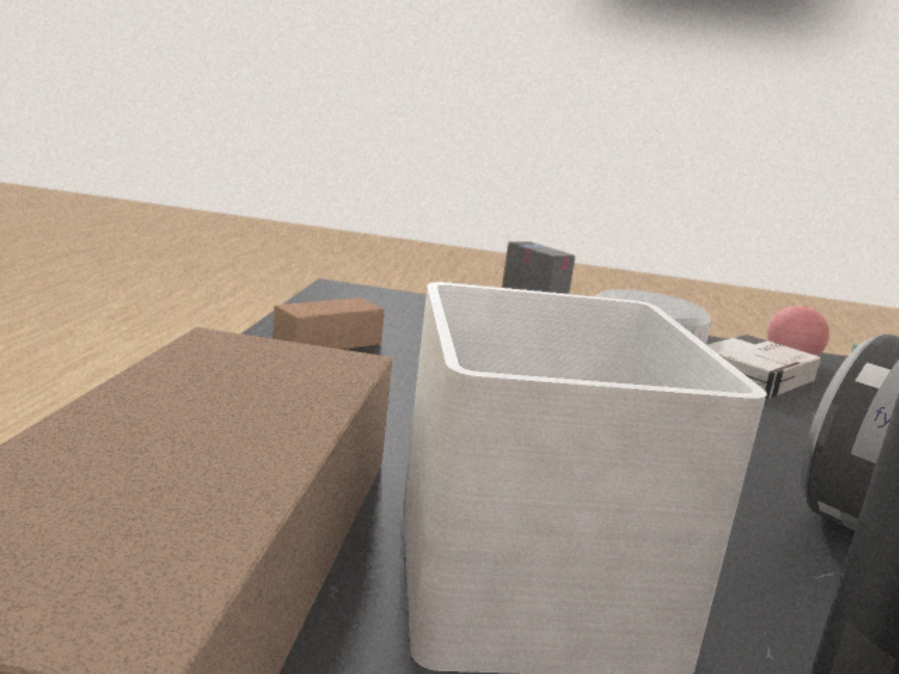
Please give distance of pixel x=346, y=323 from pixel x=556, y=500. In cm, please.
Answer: 28.9 cm
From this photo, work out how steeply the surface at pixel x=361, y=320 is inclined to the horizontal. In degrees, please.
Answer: 90°
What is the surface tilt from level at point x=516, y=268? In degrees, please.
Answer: 90°
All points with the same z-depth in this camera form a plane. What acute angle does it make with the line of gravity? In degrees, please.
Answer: 17°
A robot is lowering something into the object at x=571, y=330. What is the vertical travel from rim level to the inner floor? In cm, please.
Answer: 8.9 cm
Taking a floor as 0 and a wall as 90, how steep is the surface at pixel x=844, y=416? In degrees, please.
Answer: 70°
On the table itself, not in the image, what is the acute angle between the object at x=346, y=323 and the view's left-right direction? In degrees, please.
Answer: 39°
